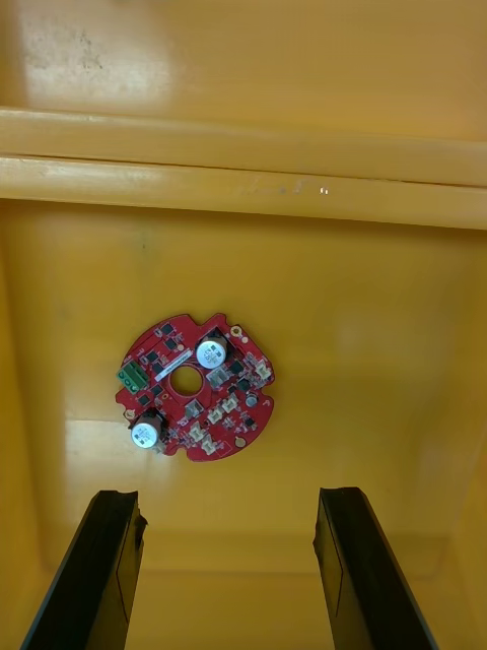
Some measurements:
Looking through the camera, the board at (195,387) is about 24.1 cm away.
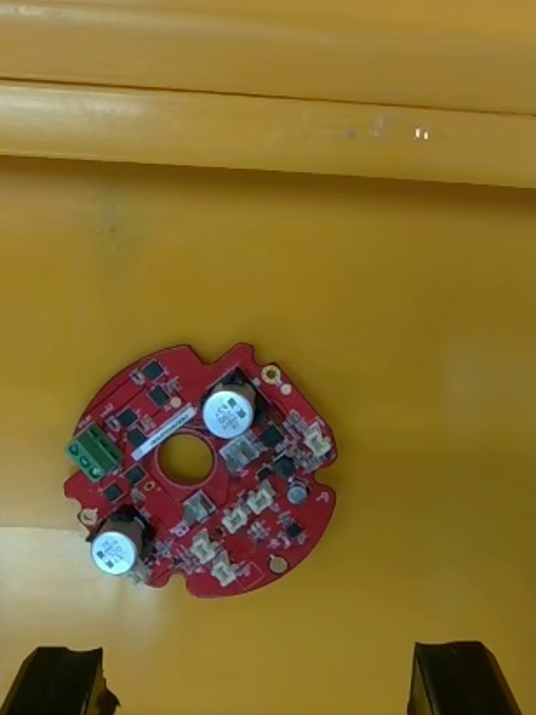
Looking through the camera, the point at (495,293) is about 22.6 cm away.
